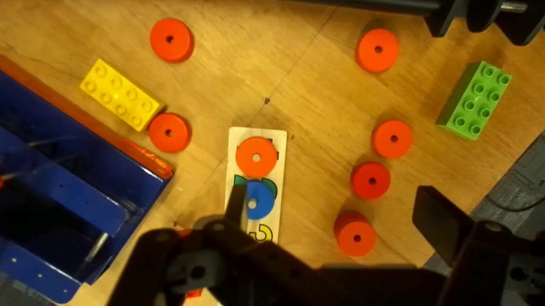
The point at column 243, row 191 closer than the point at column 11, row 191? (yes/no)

Yes.

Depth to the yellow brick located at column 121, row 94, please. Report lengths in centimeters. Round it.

27 cm.

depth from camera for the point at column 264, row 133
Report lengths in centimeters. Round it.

28 cm.

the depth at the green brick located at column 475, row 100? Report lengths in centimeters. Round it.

28 cm.

